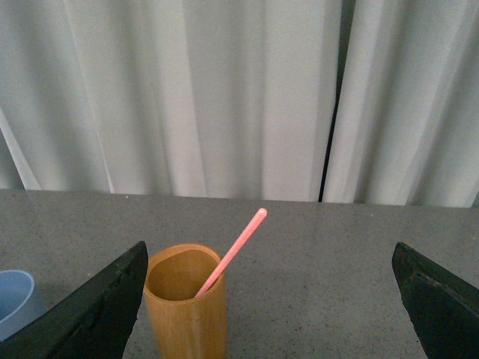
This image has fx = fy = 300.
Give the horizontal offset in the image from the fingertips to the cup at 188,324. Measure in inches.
Left: 2.2 inches.
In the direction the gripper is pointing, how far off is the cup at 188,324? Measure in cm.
9.3 centimeters.
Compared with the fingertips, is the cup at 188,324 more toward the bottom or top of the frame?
Bottom.
